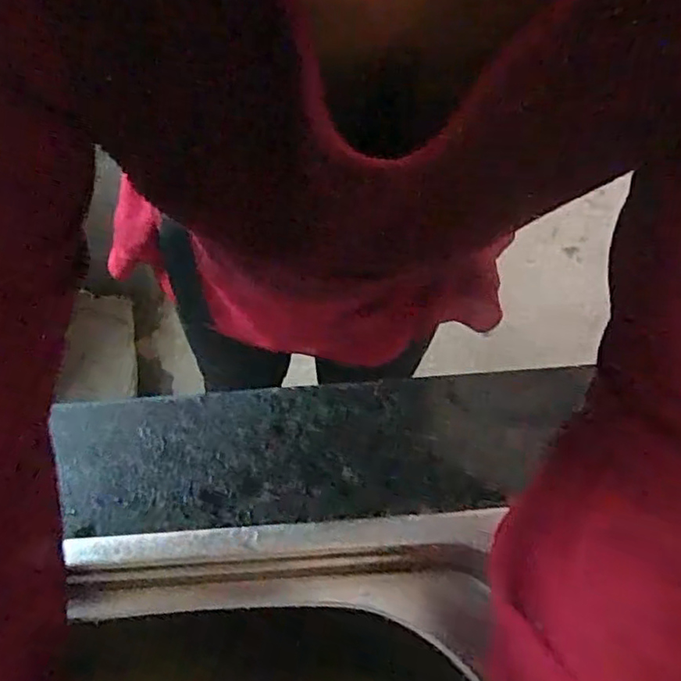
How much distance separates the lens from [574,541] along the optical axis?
300 millimetres

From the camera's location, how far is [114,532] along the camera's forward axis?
0.366m

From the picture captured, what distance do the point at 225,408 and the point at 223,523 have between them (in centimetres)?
7.8

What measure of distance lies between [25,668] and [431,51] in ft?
1.072

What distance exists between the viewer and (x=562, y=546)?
0.305 m

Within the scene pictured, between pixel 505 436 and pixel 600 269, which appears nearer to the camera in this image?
pixel 505 436

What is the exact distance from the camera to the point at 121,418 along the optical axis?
16.03 inches

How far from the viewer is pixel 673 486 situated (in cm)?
27.3

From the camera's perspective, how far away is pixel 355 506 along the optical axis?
0.404 metres

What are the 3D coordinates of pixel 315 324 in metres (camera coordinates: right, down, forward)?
(-0.030, -0.018, 0.587)

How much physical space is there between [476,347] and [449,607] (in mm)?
1018

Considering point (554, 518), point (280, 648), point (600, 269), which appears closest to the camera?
point (554, 518)

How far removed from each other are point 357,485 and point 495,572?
4.11 inches

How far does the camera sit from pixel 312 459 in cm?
41.4

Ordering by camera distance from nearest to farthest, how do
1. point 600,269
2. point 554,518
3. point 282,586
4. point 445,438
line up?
point 554,518, point 282,586, point 445,438, point 600,269

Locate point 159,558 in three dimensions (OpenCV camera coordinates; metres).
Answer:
(-0.112, 0.128, 0.365)

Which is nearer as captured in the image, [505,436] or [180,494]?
[180,494]

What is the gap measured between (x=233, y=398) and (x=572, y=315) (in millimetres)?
1142

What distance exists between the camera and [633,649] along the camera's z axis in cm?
27.0

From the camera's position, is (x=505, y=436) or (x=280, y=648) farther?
(x=280, y=648)

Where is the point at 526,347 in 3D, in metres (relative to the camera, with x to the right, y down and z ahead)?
(0.371, 0.004, 1.411)

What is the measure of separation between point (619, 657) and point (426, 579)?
0.460ft

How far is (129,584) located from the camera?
1.165ft
